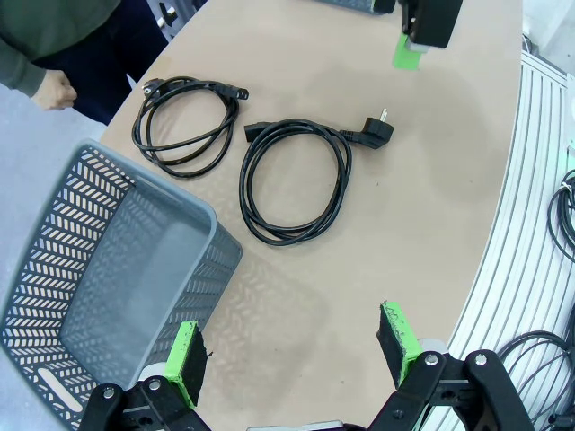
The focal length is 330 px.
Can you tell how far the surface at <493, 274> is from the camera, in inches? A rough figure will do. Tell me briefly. About 19 inches from the camera.
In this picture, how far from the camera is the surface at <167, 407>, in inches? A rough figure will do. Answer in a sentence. The depth is 3 inches.
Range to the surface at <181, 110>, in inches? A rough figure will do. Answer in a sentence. I'd estimate 18 inches.
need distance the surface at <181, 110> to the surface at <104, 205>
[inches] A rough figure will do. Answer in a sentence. That's roughly 7 inches.
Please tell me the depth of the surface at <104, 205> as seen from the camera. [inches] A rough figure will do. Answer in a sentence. It's 16 inches away.
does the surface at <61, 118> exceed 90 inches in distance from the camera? No
